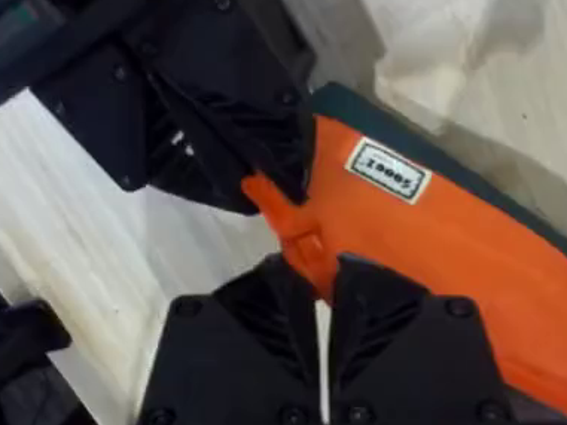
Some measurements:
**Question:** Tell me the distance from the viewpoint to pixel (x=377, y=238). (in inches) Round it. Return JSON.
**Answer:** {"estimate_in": 9}

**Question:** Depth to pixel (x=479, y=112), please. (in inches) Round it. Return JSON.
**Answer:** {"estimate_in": 11}

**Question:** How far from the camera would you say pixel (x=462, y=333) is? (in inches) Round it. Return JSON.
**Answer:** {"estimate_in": 6}

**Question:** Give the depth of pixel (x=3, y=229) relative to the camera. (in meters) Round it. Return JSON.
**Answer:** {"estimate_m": 0.42}

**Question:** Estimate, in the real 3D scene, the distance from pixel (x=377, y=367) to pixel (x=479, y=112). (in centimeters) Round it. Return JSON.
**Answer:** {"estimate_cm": 17}

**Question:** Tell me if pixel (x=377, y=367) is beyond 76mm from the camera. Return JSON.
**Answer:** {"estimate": true}

